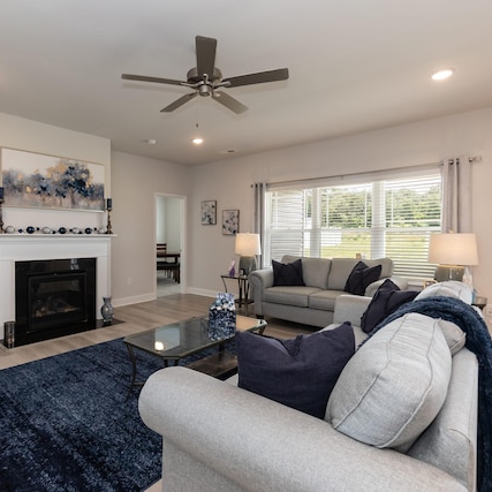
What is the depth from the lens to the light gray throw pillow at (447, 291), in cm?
204.7
